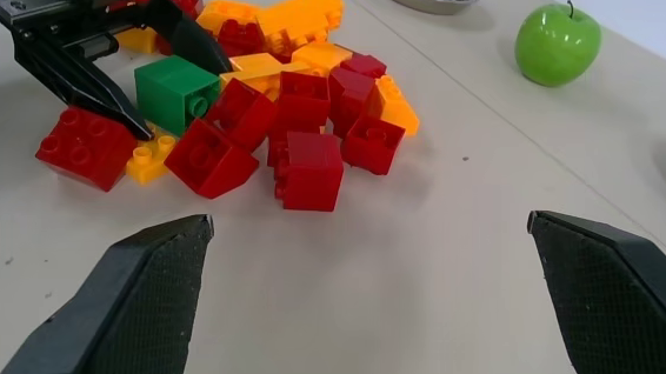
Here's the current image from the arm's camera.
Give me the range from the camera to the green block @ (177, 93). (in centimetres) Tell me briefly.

Seen from the camera, the green block @ (177, 93) lies at a depth of 25.2 centimetres.

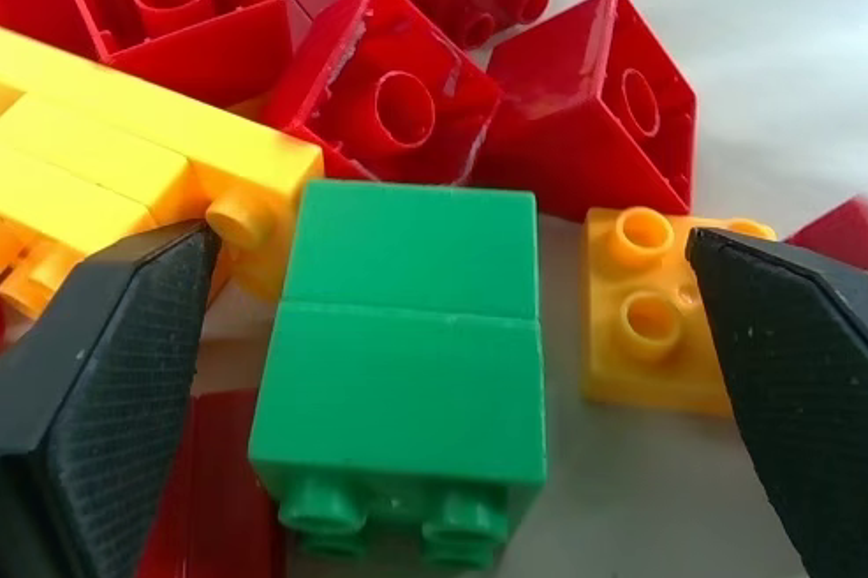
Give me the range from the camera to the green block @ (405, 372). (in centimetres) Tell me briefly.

Seen from the camera, the green block @ (405, 372) lies at a depth of 8.1 centimetres.

